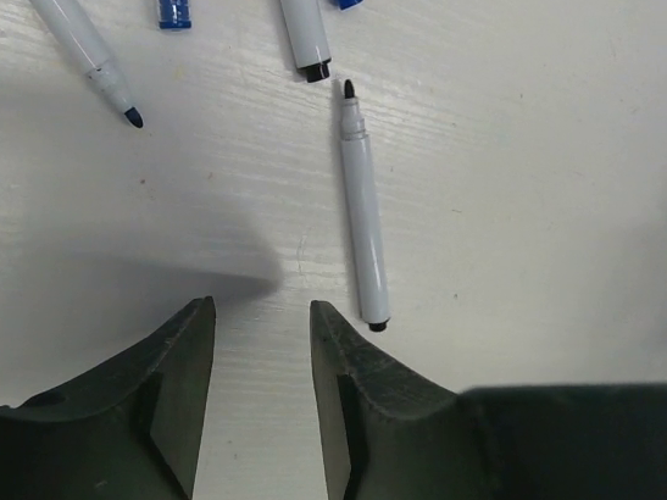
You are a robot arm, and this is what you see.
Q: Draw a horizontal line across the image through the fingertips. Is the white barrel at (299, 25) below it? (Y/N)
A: N
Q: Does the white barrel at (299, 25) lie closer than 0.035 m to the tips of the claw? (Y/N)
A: N
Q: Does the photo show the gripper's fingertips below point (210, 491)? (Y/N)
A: N
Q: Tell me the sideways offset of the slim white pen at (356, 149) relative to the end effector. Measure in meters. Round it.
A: Right 0.03 m
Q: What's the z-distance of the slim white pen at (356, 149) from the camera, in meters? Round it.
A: 0.15 m
